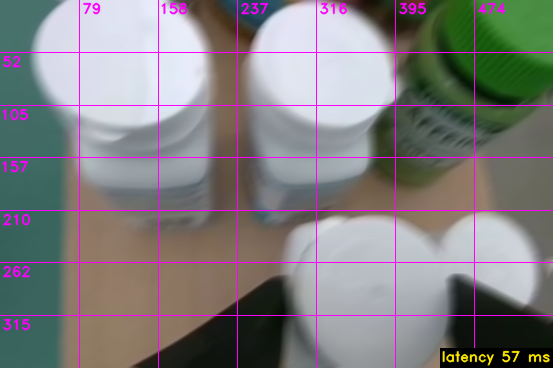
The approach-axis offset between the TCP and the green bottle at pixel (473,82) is 4.2 centimetres.
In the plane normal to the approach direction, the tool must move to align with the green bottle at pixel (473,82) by 3.7 centimetres to the right and 5.2 centimetres up.
